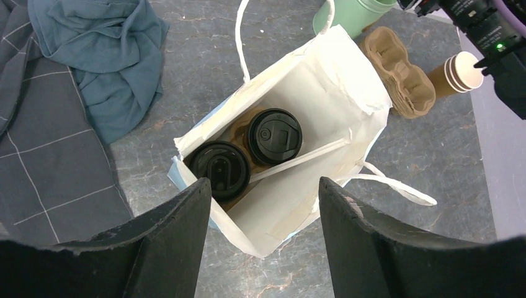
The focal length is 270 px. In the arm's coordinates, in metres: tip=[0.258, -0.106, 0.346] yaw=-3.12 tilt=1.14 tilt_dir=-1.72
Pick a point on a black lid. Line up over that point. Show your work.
Black lid: at (275, 136)
Spot straight below the gripper: (199, 204)
Error right in the image ≈ 0.093 m
Error up in the image ≈ 0.095 m
Image right, in the arm's axes = (cos(yaw), sin(yaw)) = (cos(-3.12), sin(-3.12)) = (-1.000, -0.022)
Image up, in the arm's axes = (-sin(yaw), cos(yaw)) = (0.022, -1.000)
Move = error right × image right + error up × image up = 0.093 × (-1.000, -0.022) + 0.095 × (0.022, -1.000) = (-0.091, -0.097) m
Goal = tip + move = (0.258, -0.106) + (-0.091, -0.097) = (0.167, -0.203) m
Length of the move = √((-0.091)² + (-0.097)²) = 0.133 m
Lined up already (within 0.02 m)? 0.133 ≥ 0.02, so no
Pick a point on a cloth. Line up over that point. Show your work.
Cloth: at (101, 35)
Spot straight below the gripper: (199, 204)
Error right in the image ≈ -0.162 m
Error up in the image ≈ 0.243 m
Image right, in the arm's axes = (cos(yaw), sin(yaw)) = (cos(-3.12), sin(-3.12)) = (-1.000, -0.022)
Image up, in the arm's axes = (-sin(yaw), cos(yaw)) = (0.022, -1.000)
Move = error right × image right + error up × image up = -0.162 × (-1.000, -0.022) + 0.243 × (0.022, -1.000) = (0.167, -0.239) m
Goal = tip + move = (0.258, -0.106) + (0.167, -0.239) = (0.425, -0.345) m
Length of the move = √(0.167² + (-0.239)²) = 0.292 m
Lined up already (within 0.02 m)? 0.292 ≥ 0.02, so no
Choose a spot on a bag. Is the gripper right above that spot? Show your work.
Bag: at (322, 84)
Spot straight below the gripper: (199, 204)
Error right in the image ≈ 0.130 m
Error up in the image ≈ 0.148 m
Image right, in the arm's axes = (cos(yaw), sin(yaw)) = (cos(-3.12), sin(-3.12)) = (-1.000, -0.022)
Image up, in the arm's axes = (-sin(yaw), cos(yaw)) = (0.022, -1.000)
Move = error right × image right + error up × image up = 0.130 × (-1.000, -0.022) + 0.148 × (0.022, -1.000) = (-0.127, -0.151) m
Goal = tip + move = (0.258, -0.106) + (-0.127, -0.151) = (0.131, -0.257) m
Length of the move = √((-0.127)² + (-0.151)²) = 0.197 m
Lined up (within 0.02 m)? 0.197 ≥ 0.02, so no
